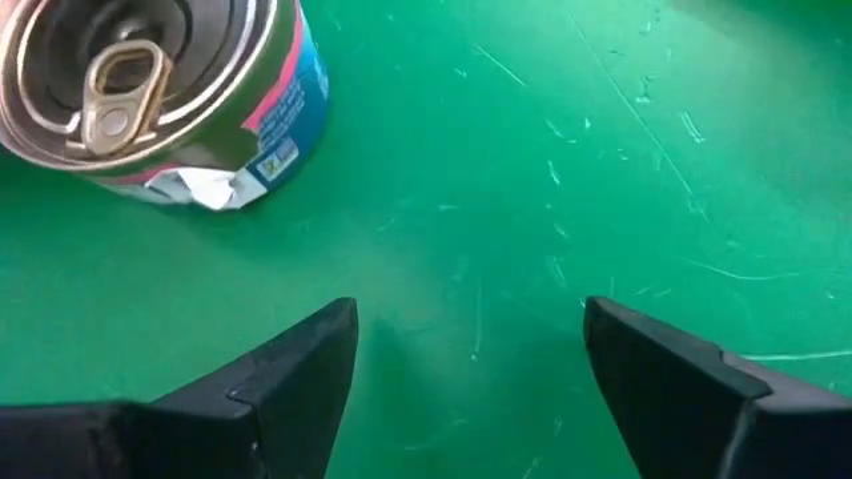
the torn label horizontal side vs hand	Left.
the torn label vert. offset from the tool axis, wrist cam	Up by 2.7 cm.
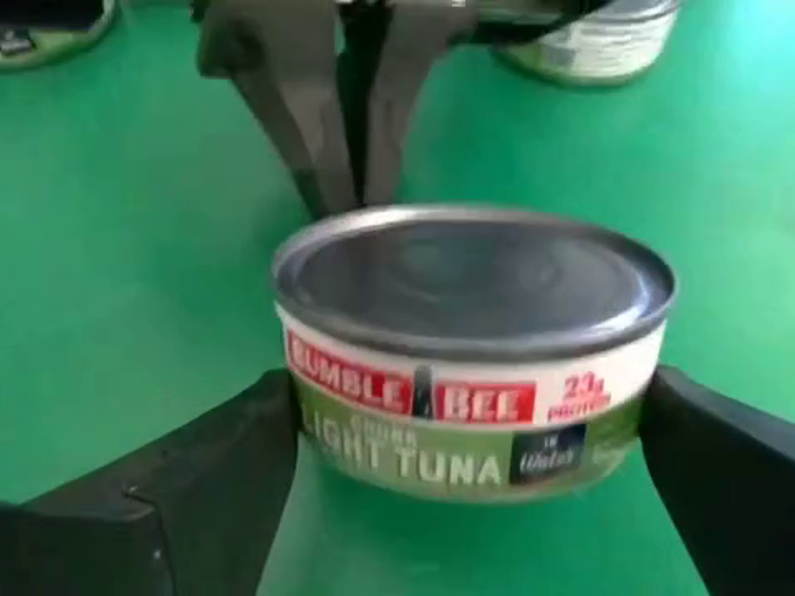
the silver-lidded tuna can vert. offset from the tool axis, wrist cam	Up by 2.0 cm.
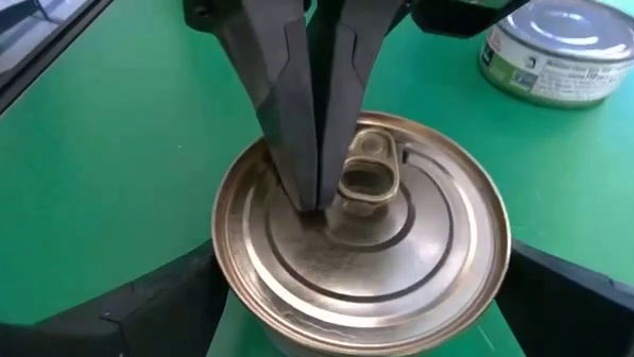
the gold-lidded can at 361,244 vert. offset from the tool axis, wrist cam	Up by 1.0 cm.
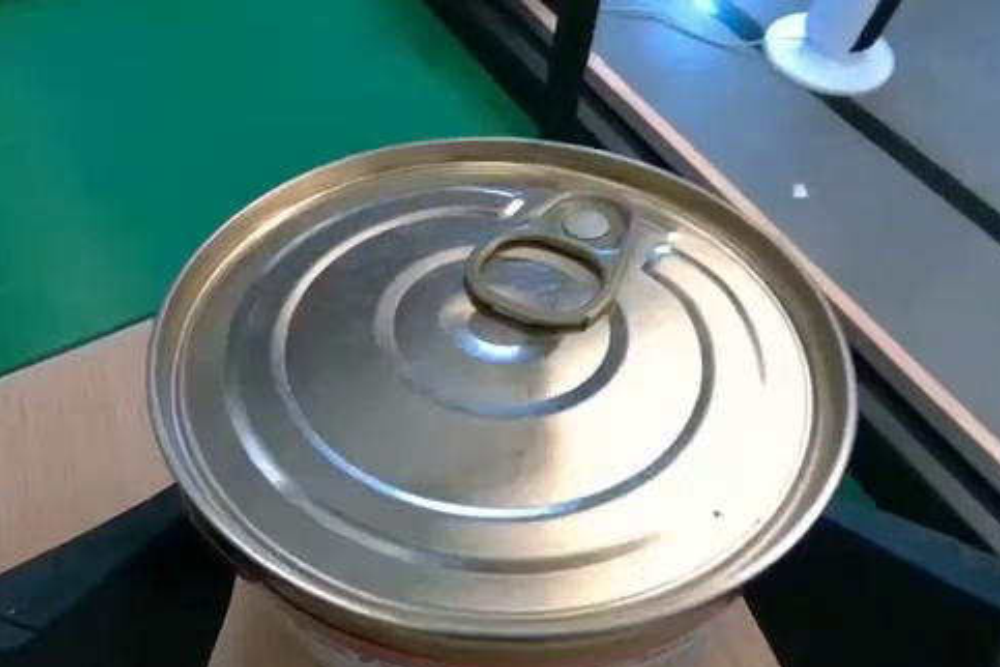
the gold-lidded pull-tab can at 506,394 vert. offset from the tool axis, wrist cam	Up by 2.4 cm.
